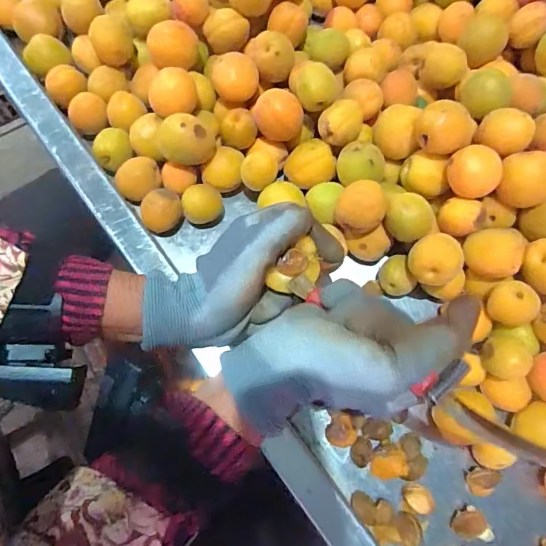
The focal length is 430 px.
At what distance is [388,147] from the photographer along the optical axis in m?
0.386

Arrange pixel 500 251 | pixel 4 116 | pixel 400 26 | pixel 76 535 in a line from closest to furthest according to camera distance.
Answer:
pixel 76 535, pixel 500 251, pixel 400 26, pixel 4 116

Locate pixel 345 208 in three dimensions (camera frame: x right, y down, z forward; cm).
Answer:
(5.9, -5.3, 34.8)

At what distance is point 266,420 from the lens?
24.3cm

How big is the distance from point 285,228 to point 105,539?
0.195m

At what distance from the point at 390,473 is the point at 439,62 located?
0.362 metres

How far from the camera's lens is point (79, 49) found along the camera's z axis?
1.353 feet

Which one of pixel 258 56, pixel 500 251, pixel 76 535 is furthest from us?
pixel 258 56

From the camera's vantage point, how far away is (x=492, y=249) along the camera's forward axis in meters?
0.348

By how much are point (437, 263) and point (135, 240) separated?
0.238 m

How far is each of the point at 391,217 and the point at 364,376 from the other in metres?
0.169

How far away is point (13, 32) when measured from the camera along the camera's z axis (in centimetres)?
43.0

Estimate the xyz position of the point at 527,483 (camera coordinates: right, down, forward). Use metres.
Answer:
(0.211, 0.174, 0.366)

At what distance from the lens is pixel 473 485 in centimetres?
35.3

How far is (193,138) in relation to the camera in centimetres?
35.4

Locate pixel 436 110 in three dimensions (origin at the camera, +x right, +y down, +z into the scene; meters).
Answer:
(0.132, -0.132, 0.344)

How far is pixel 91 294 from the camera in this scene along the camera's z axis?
0.264 meters

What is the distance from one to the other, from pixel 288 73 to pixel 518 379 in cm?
32.8

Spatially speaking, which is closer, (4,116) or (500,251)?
(500,251)

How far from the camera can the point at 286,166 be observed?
0.388 metres

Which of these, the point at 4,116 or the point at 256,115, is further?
the point at 4,116

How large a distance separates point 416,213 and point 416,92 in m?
0.145

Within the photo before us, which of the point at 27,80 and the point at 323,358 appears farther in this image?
the point at 27,80
